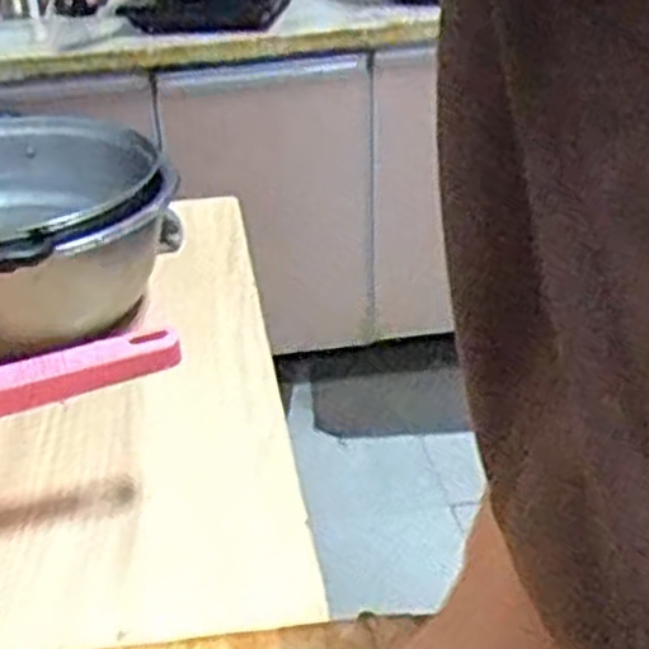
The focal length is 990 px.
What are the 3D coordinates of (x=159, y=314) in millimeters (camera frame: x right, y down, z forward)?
(-135, -8, 810)

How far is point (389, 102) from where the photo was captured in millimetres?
1899

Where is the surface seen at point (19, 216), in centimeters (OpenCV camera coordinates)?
(-26.9, -9.6, 87.1)

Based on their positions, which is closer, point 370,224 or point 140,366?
point 140,366

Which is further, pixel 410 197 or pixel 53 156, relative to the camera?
pixel 410 197

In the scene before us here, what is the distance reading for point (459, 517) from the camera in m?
1.73

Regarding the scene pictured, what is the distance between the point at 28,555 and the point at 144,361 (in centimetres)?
13.4

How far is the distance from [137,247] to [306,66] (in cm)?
109.4

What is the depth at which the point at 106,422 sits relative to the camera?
66.8 centimetres

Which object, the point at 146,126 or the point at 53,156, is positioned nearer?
the point at 53,156

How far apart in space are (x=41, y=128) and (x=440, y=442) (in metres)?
1.12

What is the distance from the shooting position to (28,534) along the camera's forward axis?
0.57m

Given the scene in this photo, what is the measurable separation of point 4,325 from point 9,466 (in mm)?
145

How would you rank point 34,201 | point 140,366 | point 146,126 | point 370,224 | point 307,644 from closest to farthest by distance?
point 307,644 → point 140,366 → point 34,201 → point 146,126 → point 370,224

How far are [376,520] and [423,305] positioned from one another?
19.11 inches

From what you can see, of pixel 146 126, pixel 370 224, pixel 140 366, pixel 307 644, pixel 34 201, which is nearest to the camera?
pixel 307 644

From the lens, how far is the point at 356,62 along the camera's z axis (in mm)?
1800

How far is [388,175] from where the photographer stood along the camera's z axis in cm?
190.6

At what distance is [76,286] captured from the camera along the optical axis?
739 mm

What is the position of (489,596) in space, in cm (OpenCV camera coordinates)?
(5.2, 8.6, 31.2)

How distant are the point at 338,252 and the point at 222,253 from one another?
100.4 cm

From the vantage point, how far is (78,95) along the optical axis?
1.65 meters

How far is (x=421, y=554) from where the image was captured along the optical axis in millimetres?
1729
